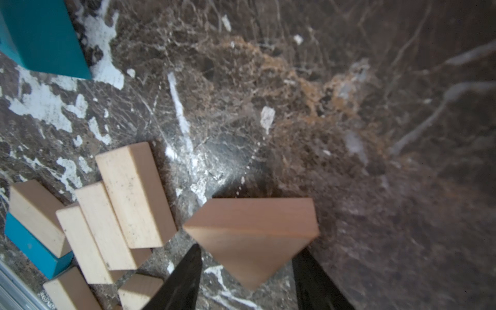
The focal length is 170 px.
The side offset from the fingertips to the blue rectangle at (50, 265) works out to 17 cm left.
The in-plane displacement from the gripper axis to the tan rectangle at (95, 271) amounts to 11 cm left and 4 cm down.
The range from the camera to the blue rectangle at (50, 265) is 15 cm.
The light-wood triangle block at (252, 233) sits 3 cm from the gripper's fingertips.
